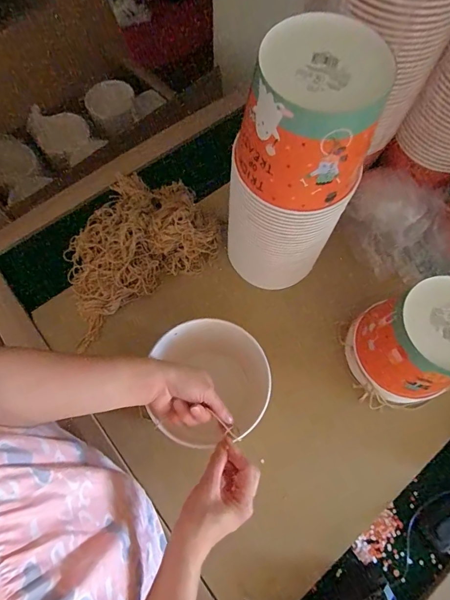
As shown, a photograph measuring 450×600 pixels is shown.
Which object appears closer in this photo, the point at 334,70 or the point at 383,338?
the point at 334,70

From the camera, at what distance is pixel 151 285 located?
0.65 meters

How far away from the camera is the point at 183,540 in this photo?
15.04 inches

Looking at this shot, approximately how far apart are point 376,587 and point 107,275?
23.62 inches

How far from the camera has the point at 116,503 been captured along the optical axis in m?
0.41

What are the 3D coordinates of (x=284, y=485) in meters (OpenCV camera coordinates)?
(0.088, 0.275, 0.551)

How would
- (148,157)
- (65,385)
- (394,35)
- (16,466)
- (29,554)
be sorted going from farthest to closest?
(148,157) > (394,35) > (65,385) > (16,466) > (29,554)

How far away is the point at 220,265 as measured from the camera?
672 millimetres

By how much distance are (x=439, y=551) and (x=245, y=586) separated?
11.07 inches

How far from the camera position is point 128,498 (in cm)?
44.5

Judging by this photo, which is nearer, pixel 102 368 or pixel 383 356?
pixel 102 368

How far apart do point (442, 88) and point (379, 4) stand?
6.62 inches

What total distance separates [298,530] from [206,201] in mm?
570

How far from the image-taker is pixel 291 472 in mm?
560

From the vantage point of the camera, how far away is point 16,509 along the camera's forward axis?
26.6 centimetres

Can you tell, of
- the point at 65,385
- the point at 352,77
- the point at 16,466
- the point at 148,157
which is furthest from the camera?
the point at 148,157

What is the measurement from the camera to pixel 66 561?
0.979ft

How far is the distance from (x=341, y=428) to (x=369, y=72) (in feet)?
1.58

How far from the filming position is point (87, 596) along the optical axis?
0.28 metres

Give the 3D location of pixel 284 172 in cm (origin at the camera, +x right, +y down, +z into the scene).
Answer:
(6.3, -13.4, 39.0)

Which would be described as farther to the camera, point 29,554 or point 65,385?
point 65,385

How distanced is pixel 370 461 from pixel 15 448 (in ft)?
1.56

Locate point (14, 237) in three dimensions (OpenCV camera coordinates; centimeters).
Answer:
(-39.4, -11.7, 69.6)
